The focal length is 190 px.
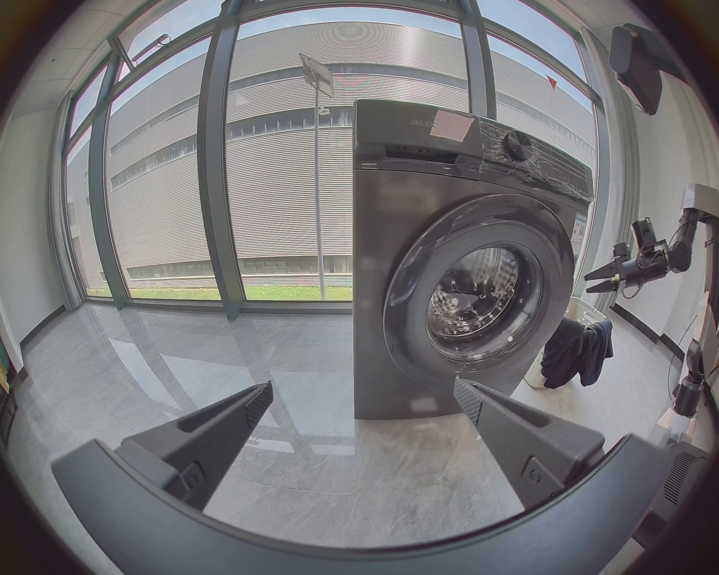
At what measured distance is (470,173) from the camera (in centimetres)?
27.4

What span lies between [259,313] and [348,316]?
1.967 ft

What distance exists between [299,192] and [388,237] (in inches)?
34.24

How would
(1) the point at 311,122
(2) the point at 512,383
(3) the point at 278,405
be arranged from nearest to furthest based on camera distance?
1. (2) the point at 512,383
2. (3) the point at 278,405
3. (1) the point at 311,122

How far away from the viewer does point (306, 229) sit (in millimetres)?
1078

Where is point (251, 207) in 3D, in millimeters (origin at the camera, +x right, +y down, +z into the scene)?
(-631, -466, 1011)

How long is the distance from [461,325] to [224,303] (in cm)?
128.2

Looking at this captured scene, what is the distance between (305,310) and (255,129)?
1123mm

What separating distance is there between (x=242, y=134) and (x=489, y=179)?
4.079 ft

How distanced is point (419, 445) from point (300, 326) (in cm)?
85.5

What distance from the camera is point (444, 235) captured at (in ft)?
0.975

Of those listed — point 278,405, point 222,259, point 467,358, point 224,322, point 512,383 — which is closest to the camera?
point 467,358

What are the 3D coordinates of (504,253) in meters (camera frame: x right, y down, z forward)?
(0.316, -0.071, 0.356)

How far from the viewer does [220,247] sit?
3.204 ft

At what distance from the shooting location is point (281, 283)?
1223 millimetres

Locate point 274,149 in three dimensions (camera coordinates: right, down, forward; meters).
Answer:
(-0.459, -0.748, 0.878)

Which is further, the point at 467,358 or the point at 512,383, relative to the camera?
the point at 512,383

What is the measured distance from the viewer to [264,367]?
80.7 centimetres

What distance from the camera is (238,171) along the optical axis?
91.5 cm

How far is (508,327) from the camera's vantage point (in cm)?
43.4

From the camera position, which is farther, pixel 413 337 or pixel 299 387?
pixel 299 387

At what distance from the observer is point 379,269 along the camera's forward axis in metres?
0.357

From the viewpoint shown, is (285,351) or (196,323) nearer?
(285,351)
